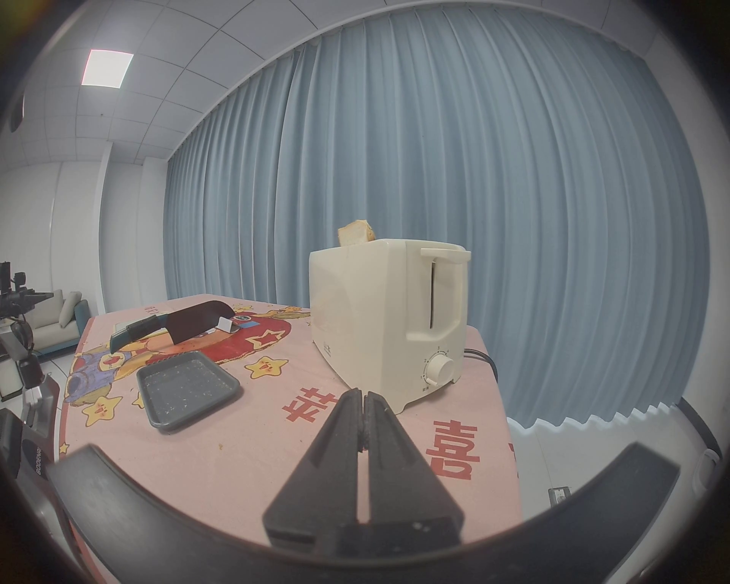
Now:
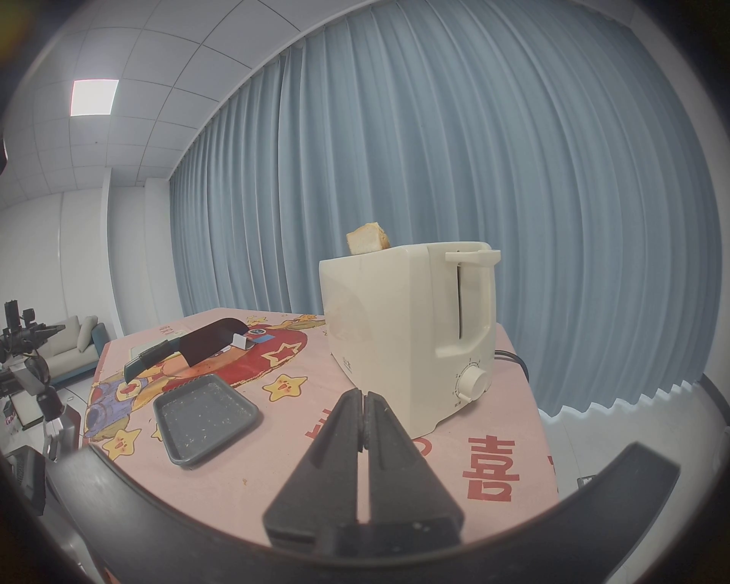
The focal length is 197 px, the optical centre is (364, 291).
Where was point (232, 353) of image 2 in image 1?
[217, 335]
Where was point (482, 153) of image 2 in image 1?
[478, 168]
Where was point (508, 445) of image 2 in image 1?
[471, 430]
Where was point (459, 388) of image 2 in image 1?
[427, 372]
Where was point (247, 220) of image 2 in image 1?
[242, 209]
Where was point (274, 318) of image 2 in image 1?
[260, 307]
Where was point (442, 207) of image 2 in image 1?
[433, 216]
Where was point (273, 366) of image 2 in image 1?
[256, 349]
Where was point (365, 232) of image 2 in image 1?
[355, 227]
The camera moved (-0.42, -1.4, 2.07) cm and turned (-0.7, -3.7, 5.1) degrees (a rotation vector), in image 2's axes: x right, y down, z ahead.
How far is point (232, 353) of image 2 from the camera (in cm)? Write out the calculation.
In image 1: (217, 335)
Lens distortion: too large to triangulate
Depth: about 35.1 cm
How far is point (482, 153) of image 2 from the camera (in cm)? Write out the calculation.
In image 1: (478, 168)
Lens distortion: too large to triangulate
Depth: about 68.1 cm
